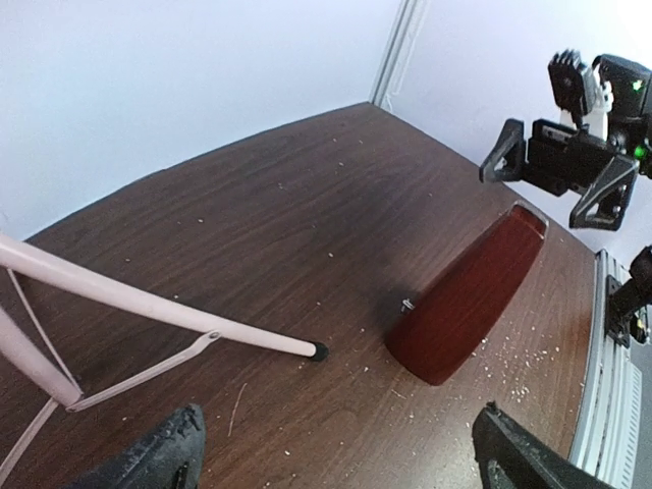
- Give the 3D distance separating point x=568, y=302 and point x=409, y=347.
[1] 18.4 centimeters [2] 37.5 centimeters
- 2
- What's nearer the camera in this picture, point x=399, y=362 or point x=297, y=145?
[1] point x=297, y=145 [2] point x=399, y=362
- 2
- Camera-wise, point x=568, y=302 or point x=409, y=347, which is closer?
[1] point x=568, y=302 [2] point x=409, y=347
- 2
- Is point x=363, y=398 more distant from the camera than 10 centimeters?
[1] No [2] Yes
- 2
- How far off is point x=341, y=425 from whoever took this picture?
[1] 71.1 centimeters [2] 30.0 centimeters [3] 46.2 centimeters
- 2
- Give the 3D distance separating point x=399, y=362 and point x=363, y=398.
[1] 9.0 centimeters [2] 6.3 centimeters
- 2
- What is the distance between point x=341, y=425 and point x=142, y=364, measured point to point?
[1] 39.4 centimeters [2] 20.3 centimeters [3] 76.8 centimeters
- 2
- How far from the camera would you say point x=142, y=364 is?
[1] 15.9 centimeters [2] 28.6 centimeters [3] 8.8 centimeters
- 2
